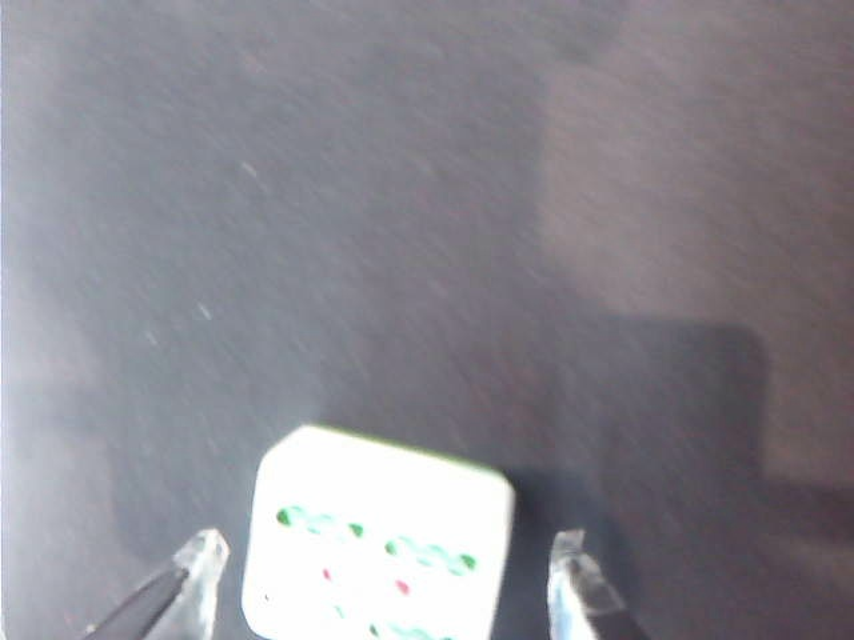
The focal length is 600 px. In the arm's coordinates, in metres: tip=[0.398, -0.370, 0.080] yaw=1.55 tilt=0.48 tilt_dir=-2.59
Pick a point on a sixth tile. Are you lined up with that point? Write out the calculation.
Sixth tile: at (379, 540)
Going straight down, the gripper lands at: (405, 529)
Error right in the picture ≈ -0.005 m
Error up in the picture ≈ -0.003 m
Picture right, in the arm's axes = (cos(yaw), sin(yaw)) = (cos(1.55), sin(1.55)) = (0.021, 1.000)
Picture up, in the arm's axes = (-sin(yaw), cos(yaw)) = (-1.000, 0.021)
Move = error right × picture right + error up × picture up = -0.005 × (0.021, 1.000) + (-0.003) × (-1.000, 0.021) = (0.003, -0.005) m
Target = tip + move = (0.398, -0.370) + (0.003, -0.005) = (0.401, -0.375) m
Length of the move = √(0.003² + (-0.005)²) = 0.006 m
Lined up (within 0.02 m)? 0.006 < 0.02, so yes
